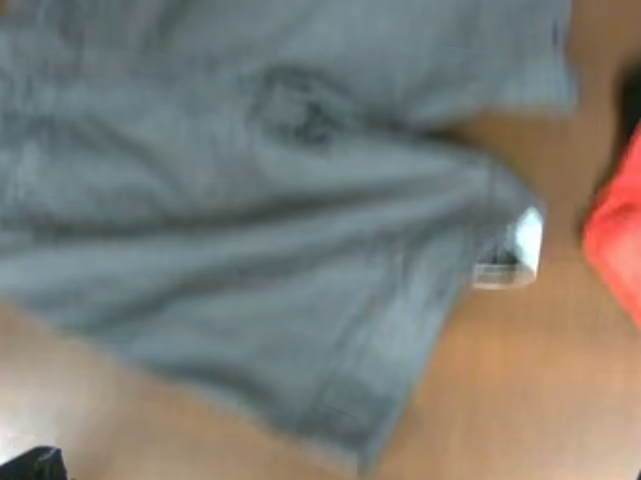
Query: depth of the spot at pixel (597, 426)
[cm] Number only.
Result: 41.2
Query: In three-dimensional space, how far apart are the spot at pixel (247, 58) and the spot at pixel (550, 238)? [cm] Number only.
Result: 28.8
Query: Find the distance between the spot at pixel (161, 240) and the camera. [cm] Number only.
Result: 51.9
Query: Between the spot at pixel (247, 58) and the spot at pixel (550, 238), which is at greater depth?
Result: spot at pixel (247, 58)
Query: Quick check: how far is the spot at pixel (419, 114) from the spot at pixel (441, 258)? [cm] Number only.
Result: 11.4
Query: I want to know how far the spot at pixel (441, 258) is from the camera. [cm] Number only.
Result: 45.5
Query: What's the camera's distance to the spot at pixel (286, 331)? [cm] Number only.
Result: 48.0
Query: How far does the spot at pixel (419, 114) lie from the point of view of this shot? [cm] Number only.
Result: 47.4
